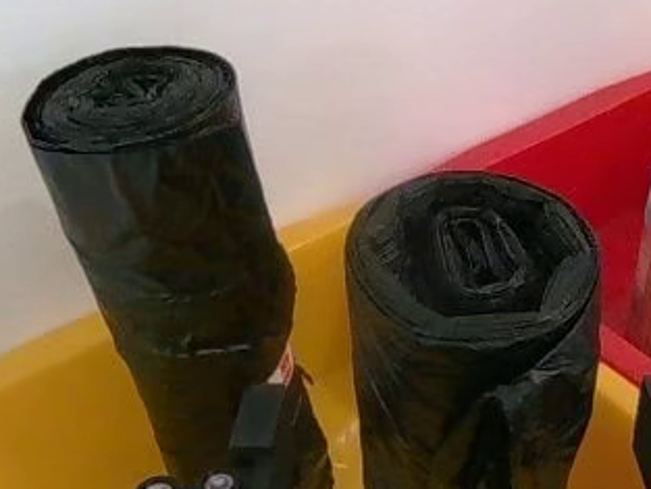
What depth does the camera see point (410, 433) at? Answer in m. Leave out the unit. 0.133
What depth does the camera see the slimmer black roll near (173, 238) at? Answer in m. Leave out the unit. 0.185
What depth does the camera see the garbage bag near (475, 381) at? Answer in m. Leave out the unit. 0.120
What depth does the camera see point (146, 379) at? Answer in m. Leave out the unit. 0.216
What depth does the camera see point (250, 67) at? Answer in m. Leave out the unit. 0.264
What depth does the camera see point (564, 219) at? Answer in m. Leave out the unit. 0.141
